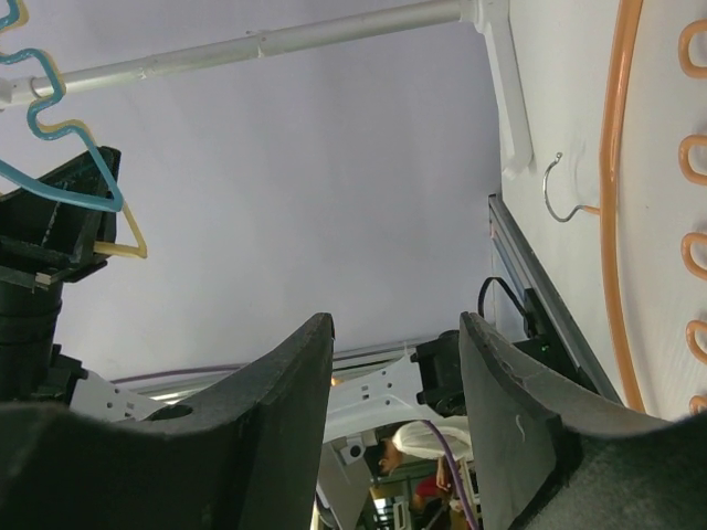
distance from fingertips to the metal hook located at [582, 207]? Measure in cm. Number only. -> 25.0
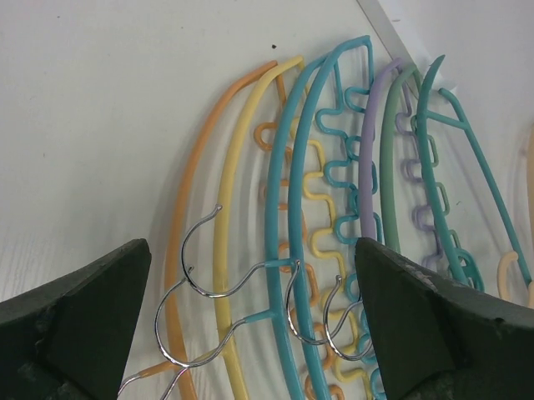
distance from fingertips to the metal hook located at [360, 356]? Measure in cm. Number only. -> 18.1
